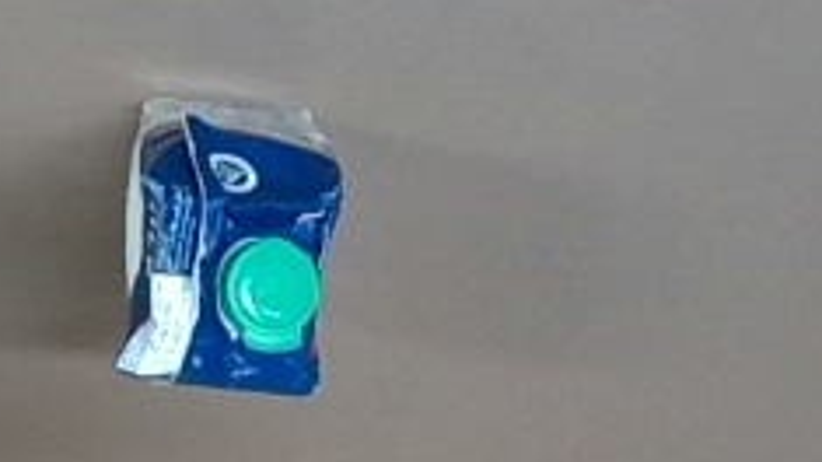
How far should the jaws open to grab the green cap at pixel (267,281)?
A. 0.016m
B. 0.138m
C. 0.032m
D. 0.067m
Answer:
C. 0.032m
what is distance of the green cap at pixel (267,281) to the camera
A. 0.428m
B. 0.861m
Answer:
A. 0.428m
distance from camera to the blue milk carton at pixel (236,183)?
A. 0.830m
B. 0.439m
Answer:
B. 0.439m
